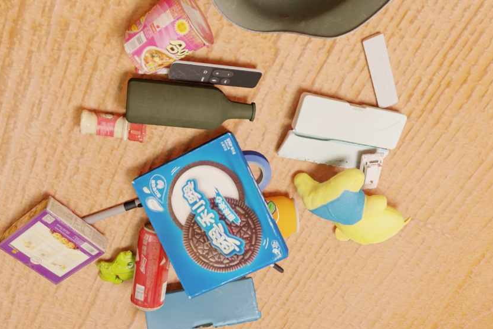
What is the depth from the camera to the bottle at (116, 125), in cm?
89.4
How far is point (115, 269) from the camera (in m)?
1.068
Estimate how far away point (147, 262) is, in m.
1.012
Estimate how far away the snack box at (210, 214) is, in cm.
94.8
